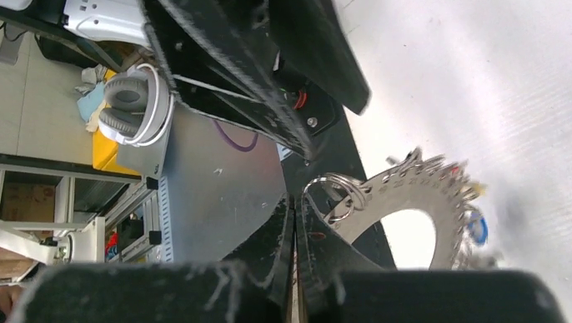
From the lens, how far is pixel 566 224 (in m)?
0.27

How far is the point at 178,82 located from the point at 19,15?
0.38m

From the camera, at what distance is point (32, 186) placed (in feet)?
8.30

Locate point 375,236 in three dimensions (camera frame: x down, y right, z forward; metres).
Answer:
(0.082, 0.099, 0.395)

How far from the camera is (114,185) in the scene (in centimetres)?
283.4

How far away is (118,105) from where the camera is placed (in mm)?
841

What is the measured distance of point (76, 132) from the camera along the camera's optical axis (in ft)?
8.42

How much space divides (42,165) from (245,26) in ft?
8.89

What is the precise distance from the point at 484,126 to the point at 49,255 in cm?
97.2

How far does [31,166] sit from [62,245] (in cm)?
178.1

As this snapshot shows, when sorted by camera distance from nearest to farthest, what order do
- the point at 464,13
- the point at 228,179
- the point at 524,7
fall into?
the point at 524,7 → the point at 464,13 → the point at 228,179

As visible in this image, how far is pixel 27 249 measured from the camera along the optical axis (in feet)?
2.75

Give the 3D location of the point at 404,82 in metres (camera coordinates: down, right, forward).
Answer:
(-0.089, 0.133, 0.396)

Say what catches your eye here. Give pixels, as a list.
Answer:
- blue tag [479,229]

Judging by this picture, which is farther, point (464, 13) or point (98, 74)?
point (98, 74)

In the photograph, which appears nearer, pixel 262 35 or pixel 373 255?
pixel 262 35

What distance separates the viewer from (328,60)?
0.19 m

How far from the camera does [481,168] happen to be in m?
0.32
